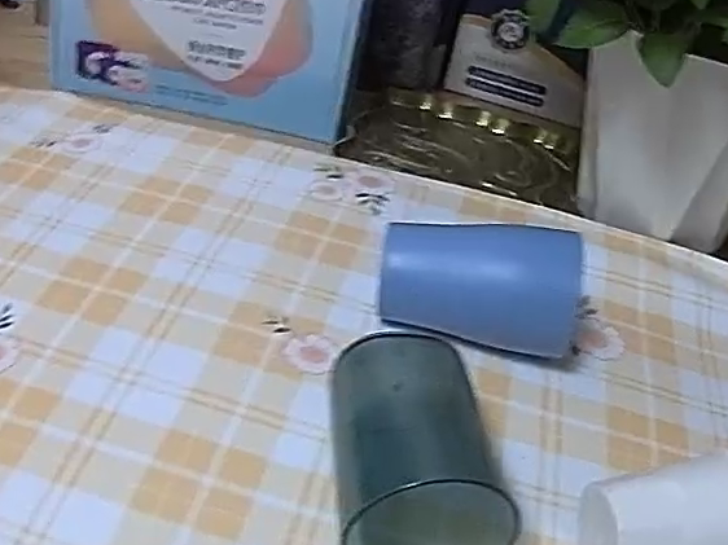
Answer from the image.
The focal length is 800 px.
Does the width of the blue cup at pixel x=501, y=288 exceed 40 mm? (yes/no)
=> yes
With respect to the blue cup at pixel x=501, y=288, what is the relative position of the white cup at pixel x=682, y=527 along the camera's left/right, up/down and forward/back axes? (Unit: mm)
=> 69 right, 110 down, 93 back
